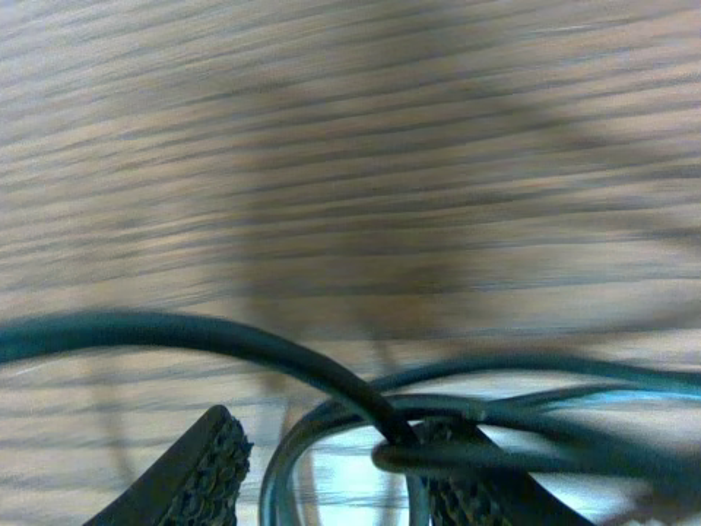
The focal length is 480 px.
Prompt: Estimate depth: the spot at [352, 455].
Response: 13.3cm

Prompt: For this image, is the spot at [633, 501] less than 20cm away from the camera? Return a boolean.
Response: true

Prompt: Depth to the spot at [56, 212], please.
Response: 14.5cm

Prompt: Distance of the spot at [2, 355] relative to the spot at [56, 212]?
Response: 5.0cm

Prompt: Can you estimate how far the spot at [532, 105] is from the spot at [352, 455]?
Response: 10.8cm

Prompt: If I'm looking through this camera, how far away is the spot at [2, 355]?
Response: 14.7cm

